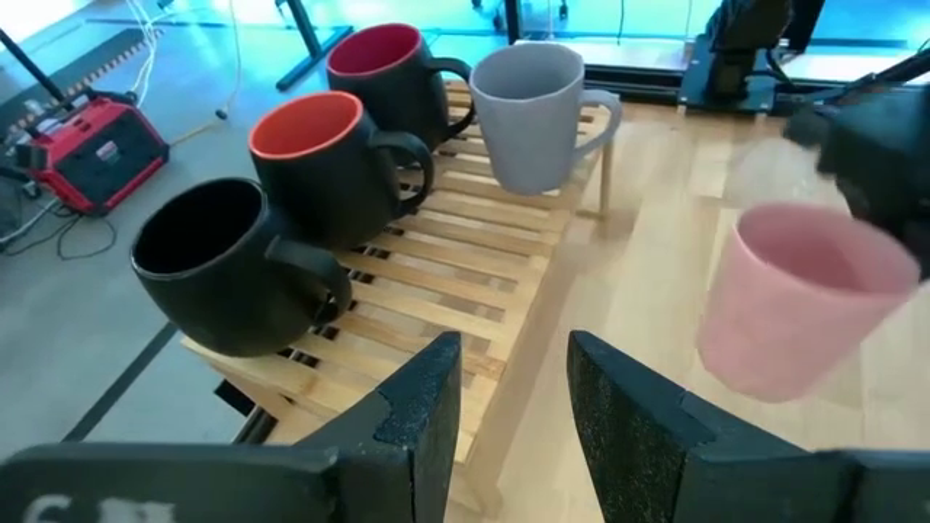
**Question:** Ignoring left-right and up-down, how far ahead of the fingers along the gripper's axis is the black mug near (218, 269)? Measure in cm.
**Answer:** 15.5 centimetres.

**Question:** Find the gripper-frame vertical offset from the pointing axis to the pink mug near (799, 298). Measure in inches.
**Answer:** 1.5 inches down.

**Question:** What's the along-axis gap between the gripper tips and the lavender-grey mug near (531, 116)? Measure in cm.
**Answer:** 26.7 centimetres.

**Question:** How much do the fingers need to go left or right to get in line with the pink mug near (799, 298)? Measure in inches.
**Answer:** 6.0 inches right.

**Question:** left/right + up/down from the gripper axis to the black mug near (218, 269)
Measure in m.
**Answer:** 0.154 metres left, then 0.038 metres down.

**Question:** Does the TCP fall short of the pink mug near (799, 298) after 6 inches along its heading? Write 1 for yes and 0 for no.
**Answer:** 0

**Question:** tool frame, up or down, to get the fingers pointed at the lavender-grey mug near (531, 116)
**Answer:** Up.

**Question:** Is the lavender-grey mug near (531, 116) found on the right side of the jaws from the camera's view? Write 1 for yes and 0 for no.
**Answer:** 1

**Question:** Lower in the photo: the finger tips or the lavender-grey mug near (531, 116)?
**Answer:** The finger tips.

